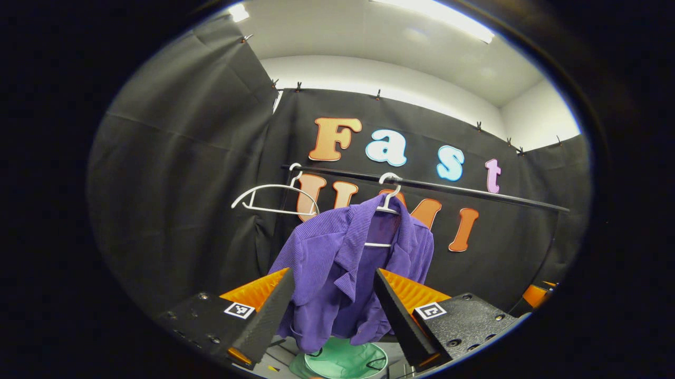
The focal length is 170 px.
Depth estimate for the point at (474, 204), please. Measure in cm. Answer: That's 70.9 cm.
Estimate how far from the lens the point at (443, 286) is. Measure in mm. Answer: Maybe 677 mm.
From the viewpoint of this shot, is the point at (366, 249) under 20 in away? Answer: Yes.
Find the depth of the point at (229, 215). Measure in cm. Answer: The camera is 70.5 cm from the point at (229, 215).
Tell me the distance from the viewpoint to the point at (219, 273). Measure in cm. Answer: Around 59.9 cm.
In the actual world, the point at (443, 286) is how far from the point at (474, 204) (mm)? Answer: Around 562 mm, point to point.
